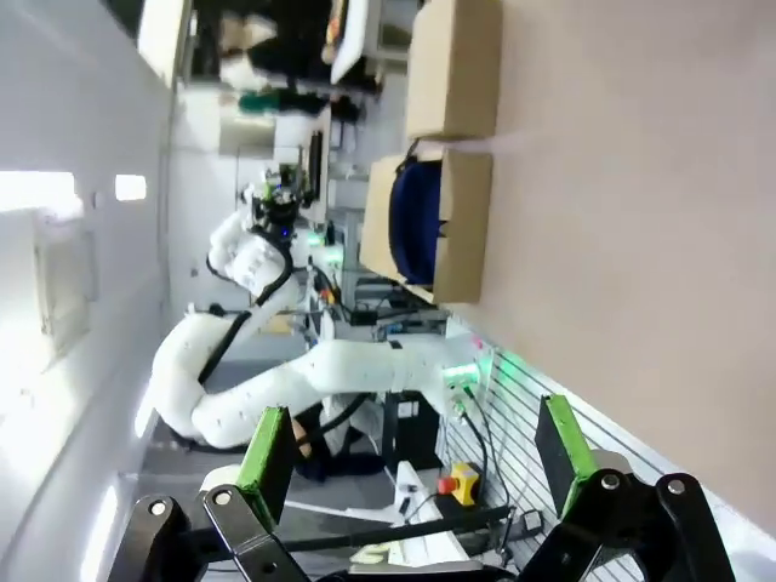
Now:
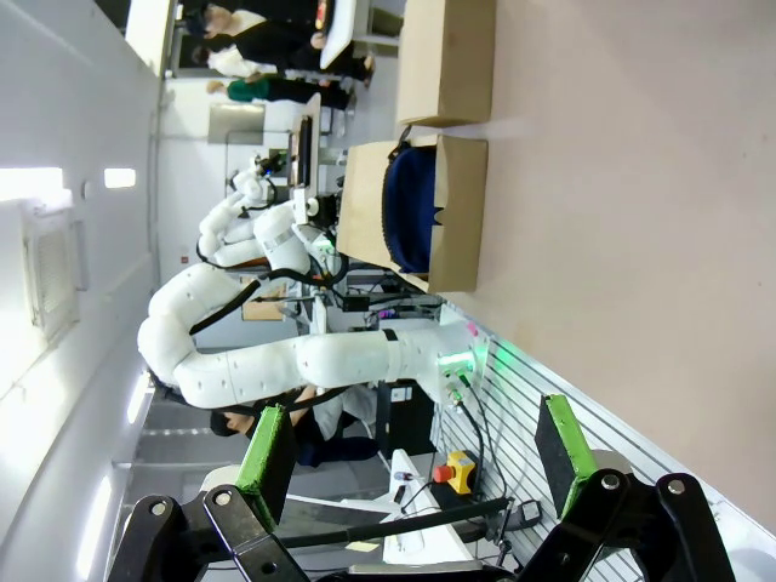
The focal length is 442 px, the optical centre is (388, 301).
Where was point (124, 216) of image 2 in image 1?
[134, 228]
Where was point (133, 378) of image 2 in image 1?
[141, 391]
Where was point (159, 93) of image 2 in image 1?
[170, 105]
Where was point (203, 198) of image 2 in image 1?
[213, 212]
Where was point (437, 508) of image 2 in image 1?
[440, 518]
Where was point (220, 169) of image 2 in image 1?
[230, 182]
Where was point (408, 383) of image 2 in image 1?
[414, 397]
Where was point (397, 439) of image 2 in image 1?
[403, 454]
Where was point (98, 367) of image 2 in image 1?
[107, 377]
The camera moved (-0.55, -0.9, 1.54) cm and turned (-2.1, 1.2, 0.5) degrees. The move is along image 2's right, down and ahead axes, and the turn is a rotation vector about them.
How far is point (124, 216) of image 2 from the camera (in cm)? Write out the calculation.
Same point in image 1: (134, 228)
Lens distortion: too large to triangulate
Estimated depth ≈ 382.2 cm
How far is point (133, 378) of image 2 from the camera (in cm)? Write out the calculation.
Same point in image 1: (141, 391)
Lens distortion: too large to triangulate
Estimated depth ≈ 401.1 cm
